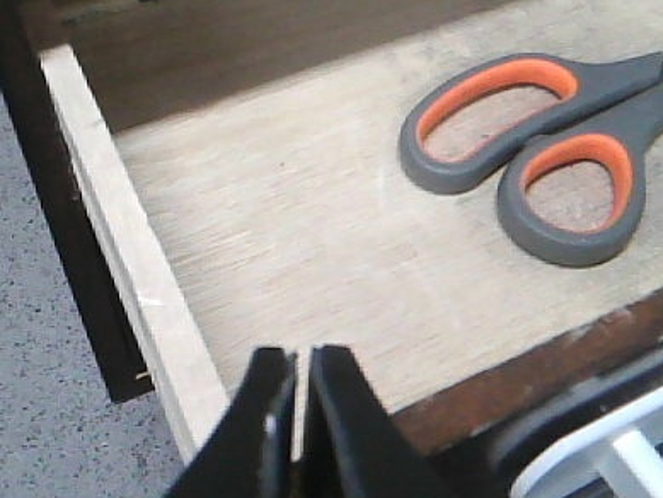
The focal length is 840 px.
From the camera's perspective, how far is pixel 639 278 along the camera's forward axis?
253 mm

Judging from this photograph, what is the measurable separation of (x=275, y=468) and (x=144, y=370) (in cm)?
27.1

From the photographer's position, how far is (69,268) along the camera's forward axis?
0.928 ft

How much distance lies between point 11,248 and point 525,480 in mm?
306

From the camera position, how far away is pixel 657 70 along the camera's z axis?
29.5cm

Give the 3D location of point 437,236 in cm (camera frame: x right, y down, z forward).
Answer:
(3.2, -0.4, 26.0)

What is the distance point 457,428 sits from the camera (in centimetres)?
14.7

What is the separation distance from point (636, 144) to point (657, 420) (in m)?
0.12

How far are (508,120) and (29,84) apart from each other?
0.517 feet

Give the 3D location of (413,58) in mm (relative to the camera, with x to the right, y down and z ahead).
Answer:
(30, -70, 307)

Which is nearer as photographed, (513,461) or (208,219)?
(513,461)

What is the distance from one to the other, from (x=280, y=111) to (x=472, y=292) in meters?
0.09

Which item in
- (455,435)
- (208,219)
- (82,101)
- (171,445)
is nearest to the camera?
(455,435)

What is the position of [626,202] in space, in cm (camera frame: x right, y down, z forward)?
(8.9, -1.4, 25.7)

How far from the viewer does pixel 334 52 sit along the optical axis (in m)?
0.31

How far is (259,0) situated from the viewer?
1.048 ft

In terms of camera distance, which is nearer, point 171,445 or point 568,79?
point 568,79

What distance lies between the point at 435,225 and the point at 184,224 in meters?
0.08

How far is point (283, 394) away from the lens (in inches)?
3.85

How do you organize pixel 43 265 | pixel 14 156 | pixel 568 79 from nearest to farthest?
pixel 568 79 < pixel 43 265 < pixel 14 156

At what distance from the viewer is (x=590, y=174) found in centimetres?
27.6

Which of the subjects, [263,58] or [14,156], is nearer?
[263,58]

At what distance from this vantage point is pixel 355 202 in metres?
0.27
